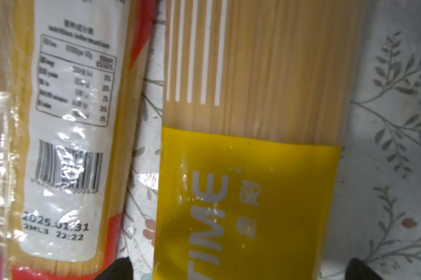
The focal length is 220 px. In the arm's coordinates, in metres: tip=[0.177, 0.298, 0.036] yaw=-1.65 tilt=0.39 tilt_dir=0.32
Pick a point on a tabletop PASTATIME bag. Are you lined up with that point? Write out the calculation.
Tabletop PASTATIME bag: at (248, 193)
Spot straight below the gripper: (236, 271)
Offset right in the picture ≈ 0.006 m
Offset up in the picture ≈ 0.034 m
Picture right, in the arm's axes = (cos(yaw), sin(yaw)) = (cos(-1.65), sin(-1.65)) = (-0.079, -0.997)
Picture up, in the arm's axes = (-sin(yaw), cos(yaw)) = (0.997, -0.079)
Move = offset right · picture right + offset up · picture up = 0.006 · (-0.079, -0.997) + 0.034 · (0.997, -0.079) = (0.033, -0.009) m
New position = tip + move = (0.177, 0.298) + (0.033, -0.009) = (0.210, 0.289) m
Length of the move = √(0.033² + (-0.009)²) = 0.034 m
Lined up (within 0.02 m)? 0.034 ≥ 0.02, so no
